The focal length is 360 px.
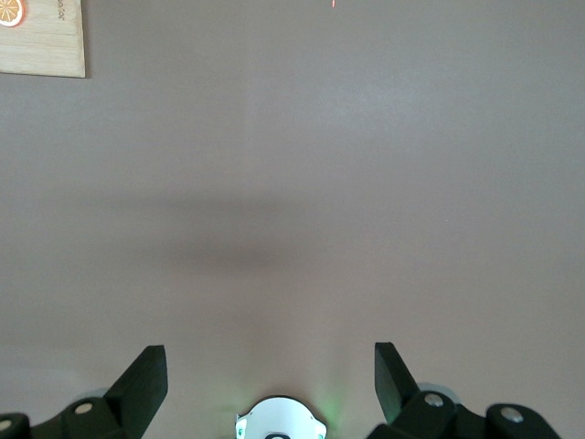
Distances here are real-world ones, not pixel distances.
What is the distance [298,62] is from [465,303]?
0.54m

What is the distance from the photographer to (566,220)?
628mm

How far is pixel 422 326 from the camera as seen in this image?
68.5cm

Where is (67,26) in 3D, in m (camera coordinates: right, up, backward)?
(-0.382, 0.327, -0.588)

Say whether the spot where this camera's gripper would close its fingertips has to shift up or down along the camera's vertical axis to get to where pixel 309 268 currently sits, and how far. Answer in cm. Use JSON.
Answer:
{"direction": "down", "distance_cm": 3.0}

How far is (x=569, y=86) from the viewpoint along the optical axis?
1.905 feet

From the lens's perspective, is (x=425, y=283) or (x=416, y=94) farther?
(x=425, y=283)

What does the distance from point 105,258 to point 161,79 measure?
354mm

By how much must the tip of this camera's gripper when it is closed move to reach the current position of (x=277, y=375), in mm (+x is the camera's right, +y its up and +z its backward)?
(-25, -257, -559)

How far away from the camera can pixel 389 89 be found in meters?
0.59

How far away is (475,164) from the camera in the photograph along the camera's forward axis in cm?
61.5

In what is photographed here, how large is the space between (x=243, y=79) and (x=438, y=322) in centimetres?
57.6

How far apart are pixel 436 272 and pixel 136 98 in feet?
2.05

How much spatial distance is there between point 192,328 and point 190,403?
0.18 meters

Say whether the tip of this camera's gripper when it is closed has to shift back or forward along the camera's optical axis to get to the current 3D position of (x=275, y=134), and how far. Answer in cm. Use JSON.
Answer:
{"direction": "forward", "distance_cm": 45.5}

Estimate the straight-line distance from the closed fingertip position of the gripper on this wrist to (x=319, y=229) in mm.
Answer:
493

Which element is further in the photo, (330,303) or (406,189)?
(330,303)

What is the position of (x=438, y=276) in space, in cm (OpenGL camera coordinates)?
(26.9, -10.5, -66.2)

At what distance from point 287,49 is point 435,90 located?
10.13 inches

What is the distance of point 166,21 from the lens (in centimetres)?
58.6

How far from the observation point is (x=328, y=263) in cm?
66.6

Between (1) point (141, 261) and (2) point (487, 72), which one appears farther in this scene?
(1) point (141, 261)

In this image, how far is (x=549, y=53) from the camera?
0.57 meters

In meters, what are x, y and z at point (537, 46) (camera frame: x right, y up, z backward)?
(0.394, 0.284, -0.570)

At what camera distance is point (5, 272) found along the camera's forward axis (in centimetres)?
69.8
